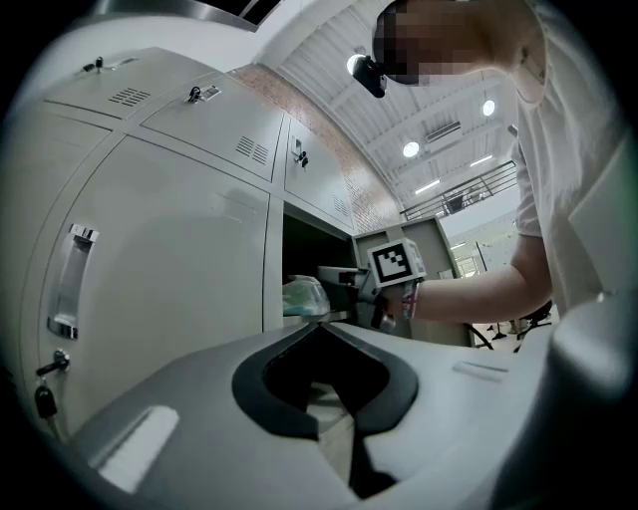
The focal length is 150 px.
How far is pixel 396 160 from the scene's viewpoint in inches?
170.71

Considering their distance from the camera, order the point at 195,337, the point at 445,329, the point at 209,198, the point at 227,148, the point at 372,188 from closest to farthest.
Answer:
1. the point at 195,337
2. the point at 209,198
3. the point at 227,148
4. the point at 445,329
5. the point at 372,188

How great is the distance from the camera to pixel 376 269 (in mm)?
220

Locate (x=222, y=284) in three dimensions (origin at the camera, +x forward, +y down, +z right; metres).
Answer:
(0.155, 0.036, -0.112)

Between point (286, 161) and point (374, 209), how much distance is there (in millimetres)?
2271

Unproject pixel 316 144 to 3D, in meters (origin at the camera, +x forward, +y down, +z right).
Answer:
(0.518, -0.428, -0.011)

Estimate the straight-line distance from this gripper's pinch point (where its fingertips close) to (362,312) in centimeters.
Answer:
29.7

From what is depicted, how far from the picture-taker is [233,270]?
0.17m

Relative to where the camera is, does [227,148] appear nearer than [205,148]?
No

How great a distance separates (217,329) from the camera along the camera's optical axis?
5.24 inches

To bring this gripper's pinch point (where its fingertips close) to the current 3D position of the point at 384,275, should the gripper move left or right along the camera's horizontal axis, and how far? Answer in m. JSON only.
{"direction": "right", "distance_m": 0.088}

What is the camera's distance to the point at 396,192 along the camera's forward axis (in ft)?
17.18

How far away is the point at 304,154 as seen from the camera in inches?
13.80

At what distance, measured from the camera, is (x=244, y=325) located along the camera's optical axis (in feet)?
0.51

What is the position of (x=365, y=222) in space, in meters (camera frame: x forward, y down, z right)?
(1.800, -0.380, 0.569)

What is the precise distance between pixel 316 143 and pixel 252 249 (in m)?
0.54

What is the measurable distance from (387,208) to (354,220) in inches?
124.78

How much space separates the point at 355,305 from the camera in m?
0.39

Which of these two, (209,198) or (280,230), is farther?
(280,230)

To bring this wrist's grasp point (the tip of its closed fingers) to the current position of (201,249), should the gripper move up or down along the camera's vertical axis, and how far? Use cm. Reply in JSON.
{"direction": "up", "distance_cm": 5.8}

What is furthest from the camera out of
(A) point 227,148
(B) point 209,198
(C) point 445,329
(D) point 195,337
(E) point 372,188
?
(E) point 372,188

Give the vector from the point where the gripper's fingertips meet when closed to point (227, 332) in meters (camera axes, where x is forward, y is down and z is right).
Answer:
(0.030, 0.034, -0.109)

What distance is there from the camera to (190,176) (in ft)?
0.51

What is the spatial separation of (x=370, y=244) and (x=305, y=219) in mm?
209

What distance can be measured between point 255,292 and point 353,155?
3.41 meters

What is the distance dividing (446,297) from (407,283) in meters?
0.06

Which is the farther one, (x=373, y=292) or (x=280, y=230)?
(x=280, y=230)
